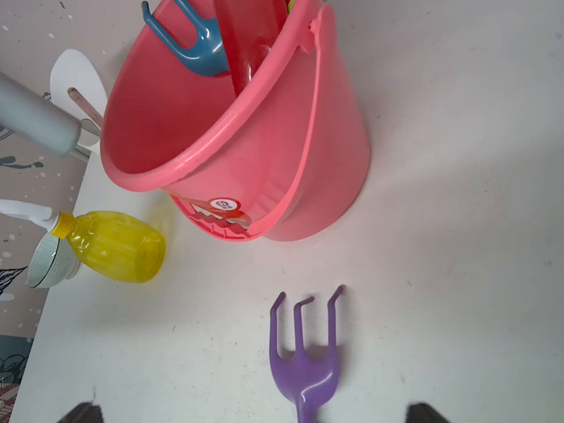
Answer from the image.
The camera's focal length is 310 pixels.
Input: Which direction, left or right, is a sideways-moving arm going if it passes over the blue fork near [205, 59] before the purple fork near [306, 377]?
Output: right
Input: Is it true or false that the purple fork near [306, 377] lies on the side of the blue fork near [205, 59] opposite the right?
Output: false
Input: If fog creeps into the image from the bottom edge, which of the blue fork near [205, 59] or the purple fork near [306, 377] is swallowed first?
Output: the purple fork
